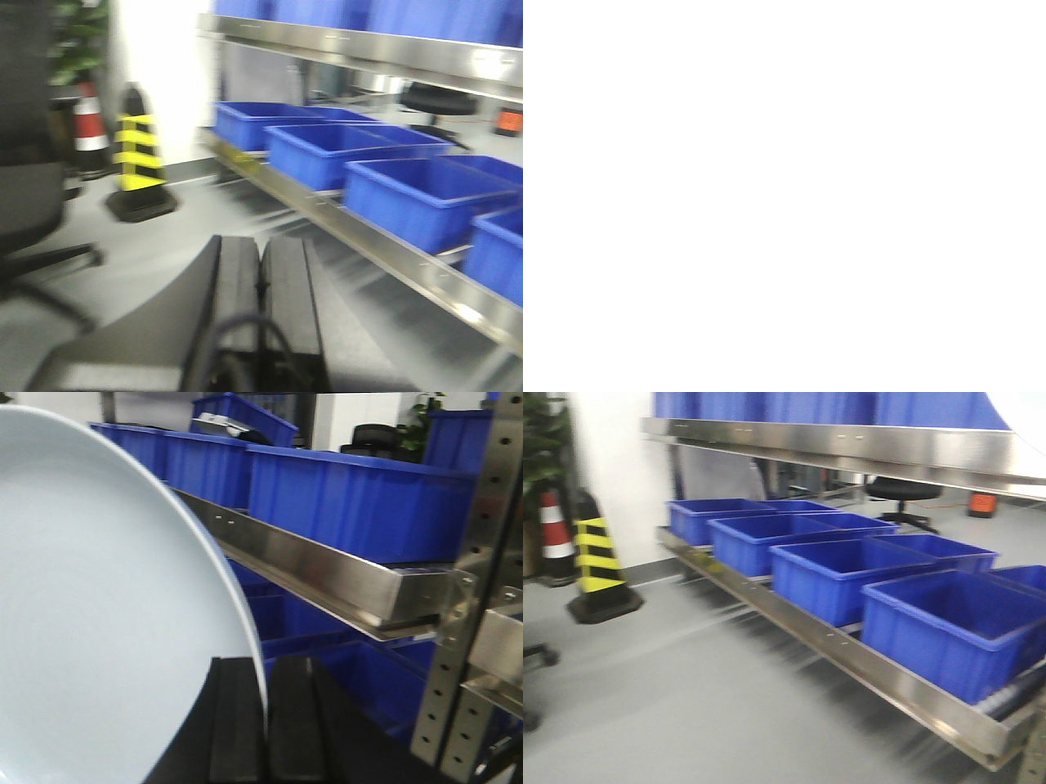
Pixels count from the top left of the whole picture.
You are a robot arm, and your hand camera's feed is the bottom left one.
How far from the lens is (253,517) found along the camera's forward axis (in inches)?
33.03

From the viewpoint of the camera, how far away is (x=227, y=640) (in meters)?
0.133

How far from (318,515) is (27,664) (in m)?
0.591

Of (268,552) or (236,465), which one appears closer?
(268,552)

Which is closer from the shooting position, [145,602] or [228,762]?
[228,762]

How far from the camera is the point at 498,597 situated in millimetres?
584

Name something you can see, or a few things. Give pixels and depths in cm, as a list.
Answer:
- shelf [328, 575]: 64.8 cm
- plate [106, 620]: 14.8 cm
- perforated post [462, 637]: 61.3 cm

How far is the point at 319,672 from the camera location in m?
0.104

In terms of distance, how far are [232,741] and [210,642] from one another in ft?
0.190

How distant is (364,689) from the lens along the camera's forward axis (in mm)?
1371

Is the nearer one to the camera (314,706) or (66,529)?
(314,706)

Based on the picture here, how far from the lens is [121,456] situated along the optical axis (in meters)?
0.121

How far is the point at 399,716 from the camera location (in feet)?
4.187

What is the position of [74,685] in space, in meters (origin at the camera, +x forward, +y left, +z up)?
(0.155, 0.071, -0.042)

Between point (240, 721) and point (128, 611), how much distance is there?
2.98 inches

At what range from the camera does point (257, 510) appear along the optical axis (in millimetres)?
849

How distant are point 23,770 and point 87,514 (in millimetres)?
106

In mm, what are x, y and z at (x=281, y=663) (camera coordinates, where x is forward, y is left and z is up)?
(108, -5, -24)
